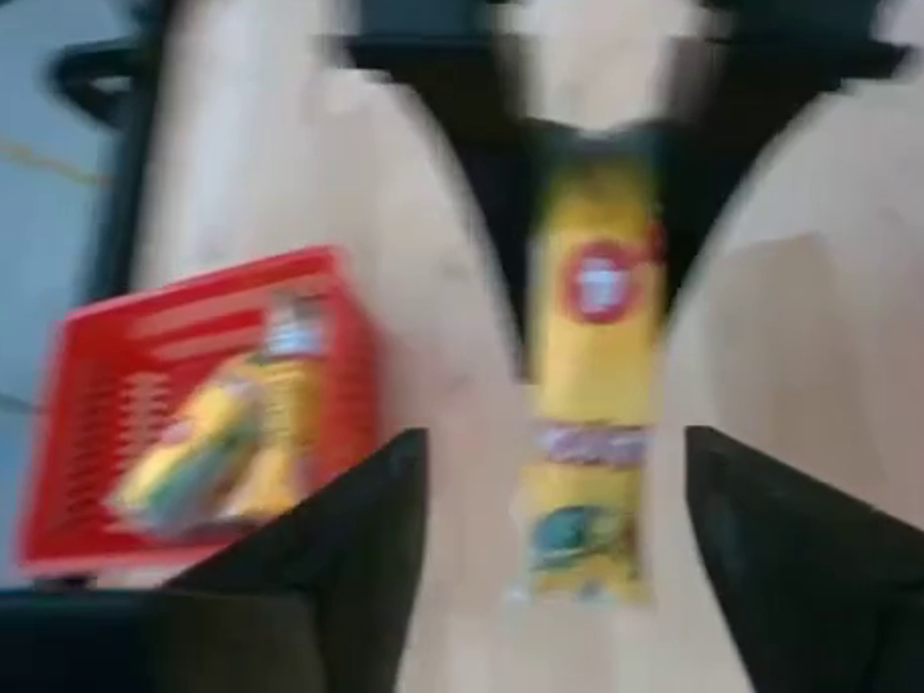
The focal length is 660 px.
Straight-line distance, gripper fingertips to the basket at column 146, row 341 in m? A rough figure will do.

0.27 metres

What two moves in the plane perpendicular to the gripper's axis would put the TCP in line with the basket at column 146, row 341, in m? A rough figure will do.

0.18 metres left, 0.05 metres down

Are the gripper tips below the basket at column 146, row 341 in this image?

yes

